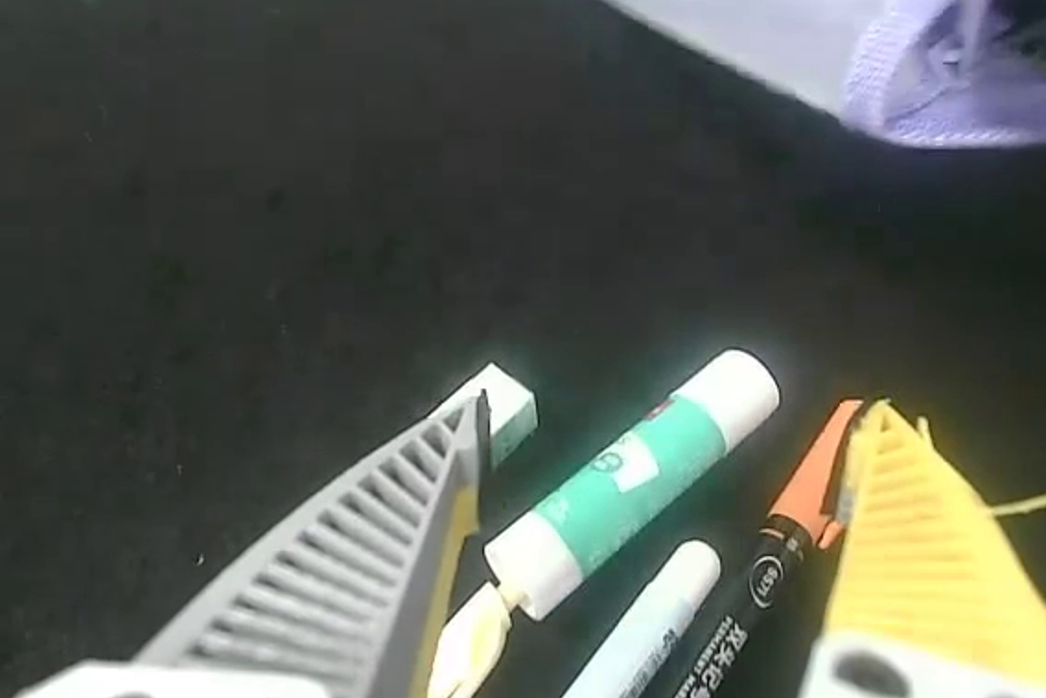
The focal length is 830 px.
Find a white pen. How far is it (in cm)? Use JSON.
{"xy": [634, 652], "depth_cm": 17.9}
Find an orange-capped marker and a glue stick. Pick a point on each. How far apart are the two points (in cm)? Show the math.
Orange-capped marker: at (790, 516), depth ~ 19.7 cm
Glue stick: at (634, 477), depth ~ 19.8 cm
Offset across the image ~ 3.8 cm
Depth offset = 19.8 - 19.7 = 0.1 cm
Straight-line distance = sqrt(offset across the image**2 + depth offset**2) = sqrt(3.8**2 + 0.1**2) = 3.8 cm
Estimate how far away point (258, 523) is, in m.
0.21
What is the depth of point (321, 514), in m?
0.10
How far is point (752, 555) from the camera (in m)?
0.19
